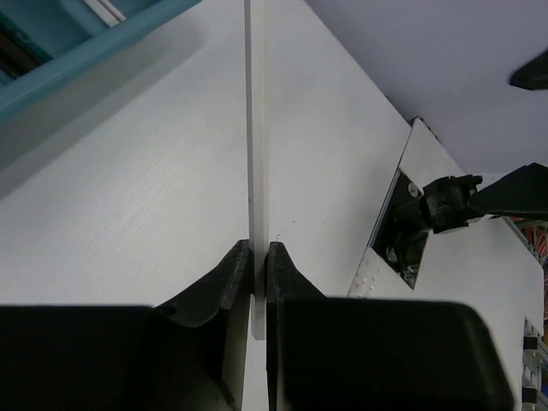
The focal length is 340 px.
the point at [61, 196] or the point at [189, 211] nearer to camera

point at [61, 196]

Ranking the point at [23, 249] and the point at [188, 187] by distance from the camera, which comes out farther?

point at [188, 187]

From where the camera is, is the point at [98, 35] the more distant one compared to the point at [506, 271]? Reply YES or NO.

NO

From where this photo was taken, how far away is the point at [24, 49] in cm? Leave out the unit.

33.7

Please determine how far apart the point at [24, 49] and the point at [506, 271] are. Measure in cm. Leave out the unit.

99.6

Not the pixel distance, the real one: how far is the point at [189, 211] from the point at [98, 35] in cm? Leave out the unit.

19.9

